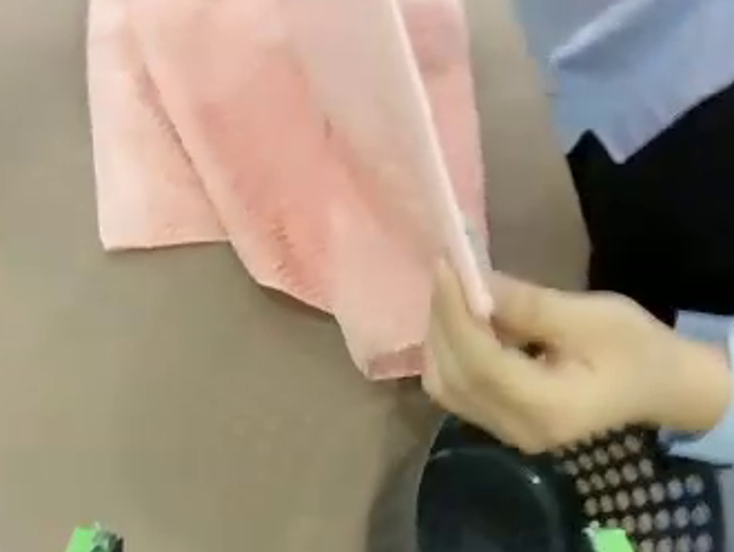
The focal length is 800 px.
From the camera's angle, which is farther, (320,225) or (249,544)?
(320,225)

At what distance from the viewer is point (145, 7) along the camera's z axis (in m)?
0.76

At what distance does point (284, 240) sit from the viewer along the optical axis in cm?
71.1

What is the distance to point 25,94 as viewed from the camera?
69.7 centimetres

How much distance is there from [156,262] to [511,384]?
416 mm

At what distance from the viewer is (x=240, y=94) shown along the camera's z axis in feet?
2.48

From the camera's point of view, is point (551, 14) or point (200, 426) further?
point (551, 14)

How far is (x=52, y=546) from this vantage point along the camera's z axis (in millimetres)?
568

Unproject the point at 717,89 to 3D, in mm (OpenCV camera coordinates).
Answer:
(314, -169, 664)

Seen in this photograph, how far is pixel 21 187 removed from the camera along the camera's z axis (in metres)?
0.66

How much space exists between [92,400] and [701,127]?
0.58 meters

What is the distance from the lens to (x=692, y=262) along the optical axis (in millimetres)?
685

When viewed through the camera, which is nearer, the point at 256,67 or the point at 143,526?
the point at 143,526

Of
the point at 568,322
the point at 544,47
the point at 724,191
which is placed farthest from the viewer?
the point at 544,47

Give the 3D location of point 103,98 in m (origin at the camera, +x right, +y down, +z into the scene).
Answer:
(-0.245, -0.168, 0.715)

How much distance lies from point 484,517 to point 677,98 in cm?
42.2

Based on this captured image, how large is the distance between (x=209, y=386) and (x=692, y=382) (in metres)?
0.40

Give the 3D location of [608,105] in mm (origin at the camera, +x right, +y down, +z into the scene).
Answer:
(243, -173, 774)

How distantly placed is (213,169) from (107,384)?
0.21m

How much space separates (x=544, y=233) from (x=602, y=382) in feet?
1.50

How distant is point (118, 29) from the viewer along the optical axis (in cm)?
74.7

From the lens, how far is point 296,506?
2.075 ft

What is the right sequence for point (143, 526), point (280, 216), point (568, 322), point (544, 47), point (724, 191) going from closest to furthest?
point (568, 322) → point (143, 526) → point (724, 191) → point (280, 216) → point (544, 47)
